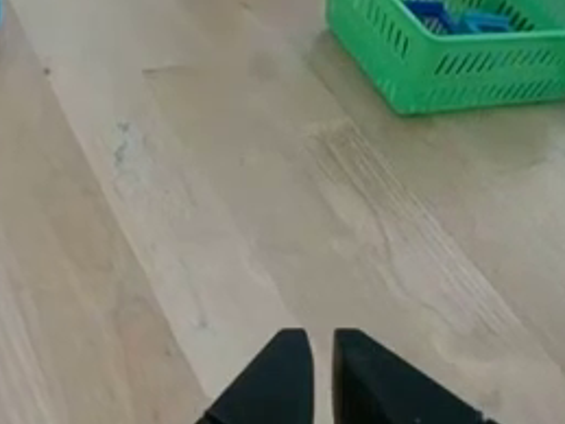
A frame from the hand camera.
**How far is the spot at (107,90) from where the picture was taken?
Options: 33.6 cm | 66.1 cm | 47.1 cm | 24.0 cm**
33.6 cm

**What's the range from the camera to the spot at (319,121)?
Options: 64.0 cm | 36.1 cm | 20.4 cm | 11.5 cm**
36.1 cm

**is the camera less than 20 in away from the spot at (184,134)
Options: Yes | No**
Yes

